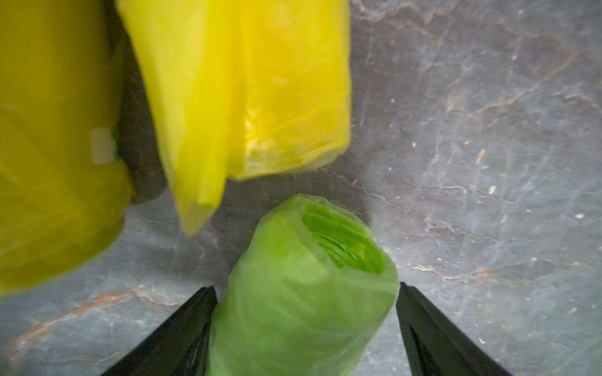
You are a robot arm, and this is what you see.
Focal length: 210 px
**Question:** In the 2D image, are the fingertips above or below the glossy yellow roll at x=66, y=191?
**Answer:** Below.

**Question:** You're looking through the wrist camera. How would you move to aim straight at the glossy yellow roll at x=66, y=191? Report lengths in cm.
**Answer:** Left by 6.0 centimetres, up by 6.2 centimetres.

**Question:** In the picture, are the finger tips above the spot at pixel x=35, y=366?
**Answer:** Yes.

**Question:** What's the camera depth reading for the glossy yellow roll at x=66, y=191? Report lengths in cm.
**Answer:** Approximately 5.3 centimetres.

